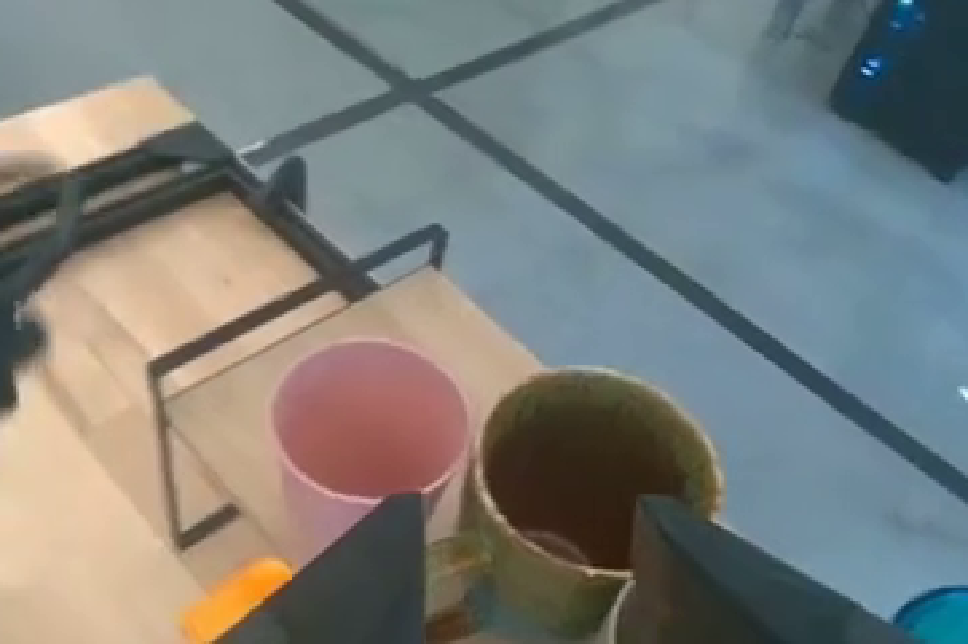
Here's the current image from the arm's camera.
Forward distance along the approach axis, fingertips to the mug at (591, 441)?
10.7 in ahead.
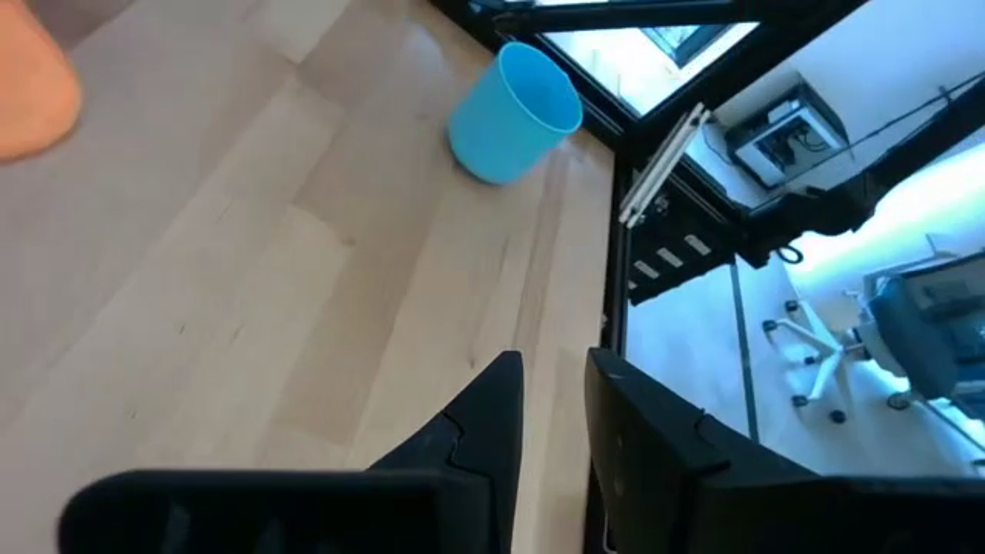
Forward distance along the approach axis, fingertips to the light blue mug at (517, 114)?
11.6 in ahead.
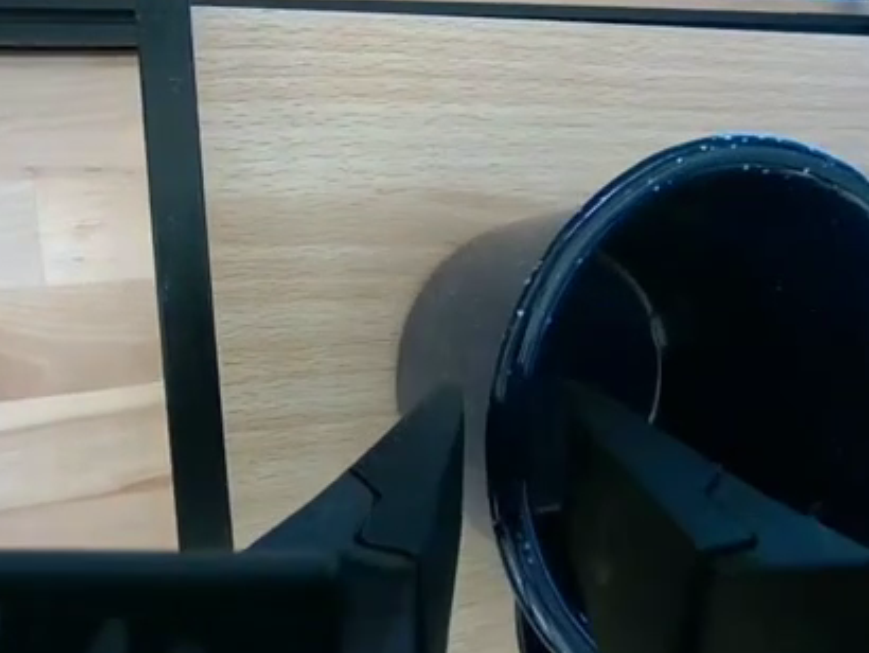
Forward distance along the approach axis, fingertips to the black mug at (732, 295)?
2.3 in ahead.
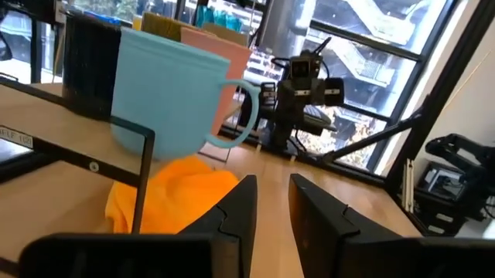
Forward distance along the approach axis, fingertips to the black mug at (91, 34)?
5.2 in ahead.
